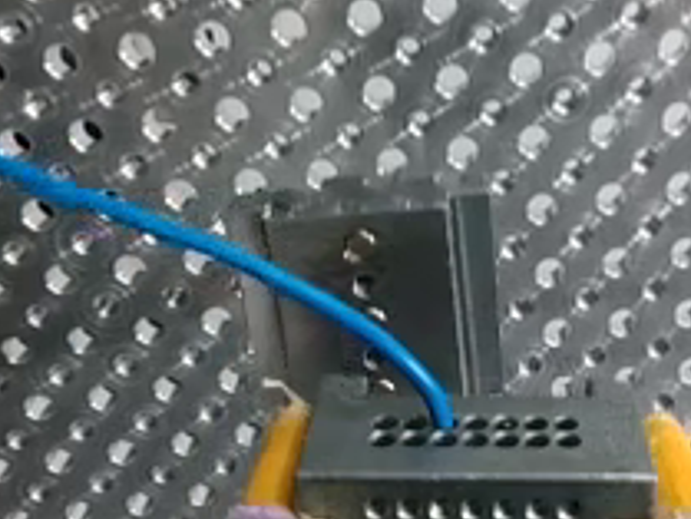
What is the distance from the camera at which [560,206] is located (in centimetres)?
28.0

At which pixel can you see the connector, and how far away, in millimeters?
(537,471), 117 millimeters

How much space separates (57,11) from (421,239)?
150 millimetres

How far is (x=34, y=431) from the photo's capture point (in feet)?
1.055

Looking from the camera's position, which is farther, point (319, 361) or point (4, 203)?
point (4, 203)

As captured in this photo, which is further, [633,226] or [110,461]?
[110,461]

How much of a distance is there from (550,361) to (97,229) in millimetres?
138

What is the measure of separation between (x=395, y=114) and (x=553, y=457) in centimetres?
16.8

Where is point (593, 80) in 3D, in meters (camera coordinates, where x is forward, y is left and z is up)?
(0.265, -0.067, 0.048)

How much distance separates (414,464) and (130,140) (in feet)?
0.604

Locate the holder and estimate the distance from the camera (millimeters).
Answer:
(362,269), 167 millimeters

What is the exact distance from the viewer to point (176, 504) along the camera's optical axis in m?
0.329

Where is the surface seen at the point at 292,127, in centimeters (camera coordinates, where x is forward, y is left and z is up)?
(27.7, 1.4, 3.6)

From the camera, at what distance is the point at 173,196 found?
288 millimetres

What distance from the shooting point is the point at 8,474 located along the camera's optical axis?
329mm

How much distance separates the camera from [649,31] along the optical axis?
0.259 meters

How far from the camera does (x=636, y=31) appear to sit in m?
0.259

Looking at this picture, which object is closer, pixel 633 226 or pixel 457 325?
pixel 457 325

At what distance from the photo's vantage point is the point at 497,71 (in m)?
0.266
